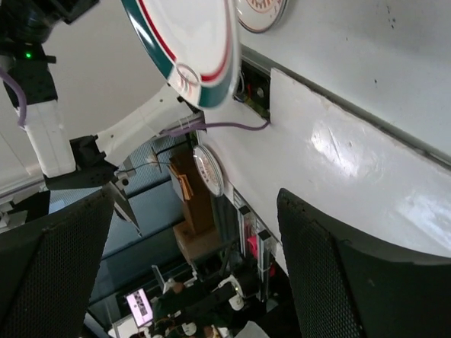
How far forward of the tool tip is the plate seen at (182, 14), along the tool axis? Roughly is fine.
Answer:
13 cm.
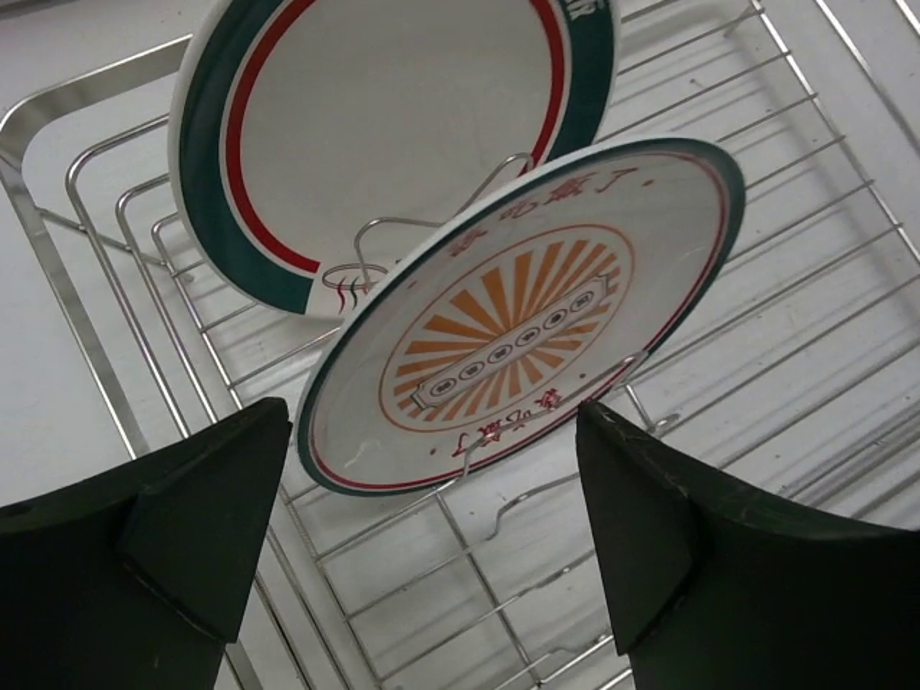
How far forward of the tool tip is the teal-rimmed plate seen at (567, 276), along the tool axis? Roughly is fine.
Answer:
6 cm.
